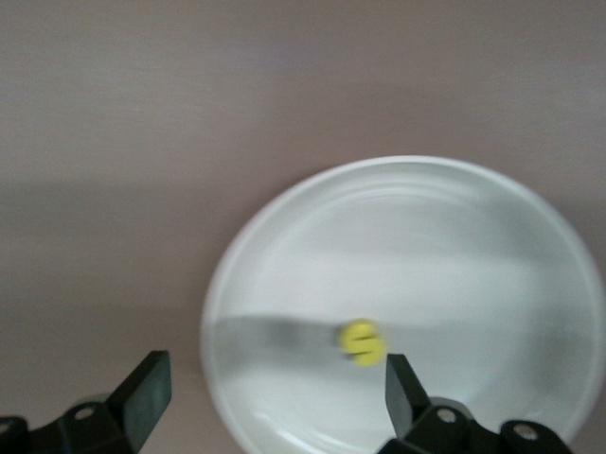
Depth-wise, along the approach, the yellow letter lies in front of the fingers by 0.035 m.
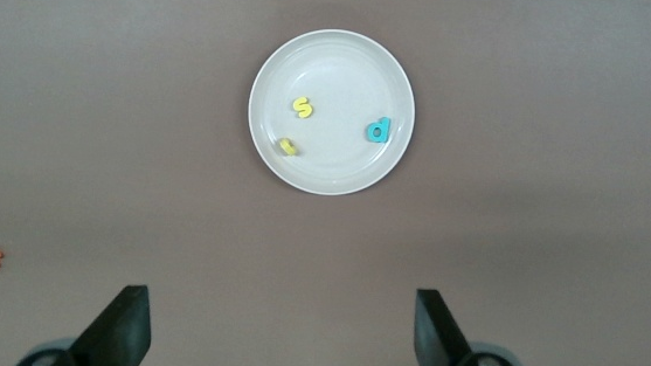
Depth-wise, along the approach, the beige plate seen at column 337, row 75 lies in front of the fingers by 0.402 m.
